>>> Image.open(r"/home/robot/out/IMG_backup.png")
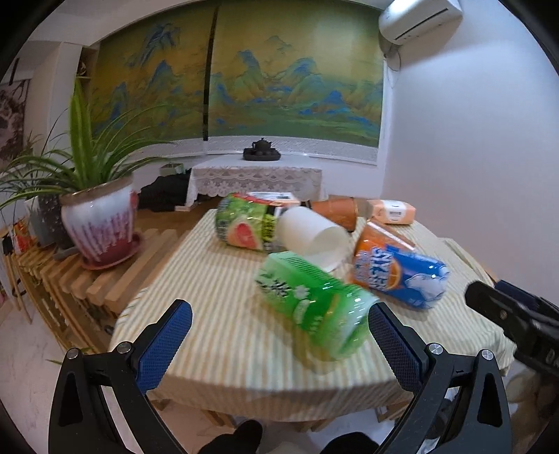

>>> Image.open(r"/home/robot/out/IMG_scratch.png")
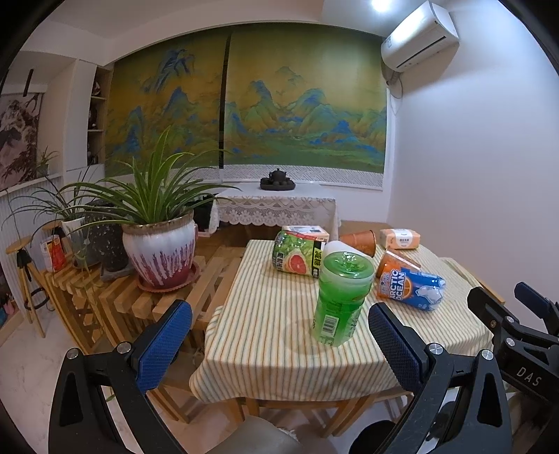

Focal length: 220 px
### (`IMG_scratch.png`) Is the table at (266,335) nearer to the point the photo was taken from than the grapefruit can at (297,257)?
yes

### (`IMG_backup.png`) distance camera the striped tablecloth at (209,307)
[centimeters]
23 centimetres

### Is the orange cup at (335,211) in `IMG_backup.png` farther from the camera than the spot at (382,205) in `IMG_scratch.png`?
no

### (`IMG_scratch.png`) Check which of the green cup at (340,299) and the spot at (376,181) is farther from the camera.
the spot at (376,181)

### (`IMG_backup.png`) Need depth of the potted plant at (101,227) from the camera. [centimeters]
25 centimetres

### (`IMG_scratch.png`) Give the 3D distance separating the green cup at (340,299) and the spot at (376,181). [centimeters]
189 centimetres

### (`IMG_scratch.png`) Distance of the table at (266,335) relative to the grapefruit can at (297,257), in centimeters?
17 centimetres

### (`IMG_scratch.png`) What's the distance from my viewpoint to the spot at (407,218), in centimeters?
156 centimetres

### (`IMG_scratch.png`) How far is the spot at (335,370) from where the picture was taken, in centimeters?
23 centimetres

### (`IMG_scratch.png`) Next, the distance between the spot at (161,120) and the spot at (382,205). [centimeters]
230 centimetres

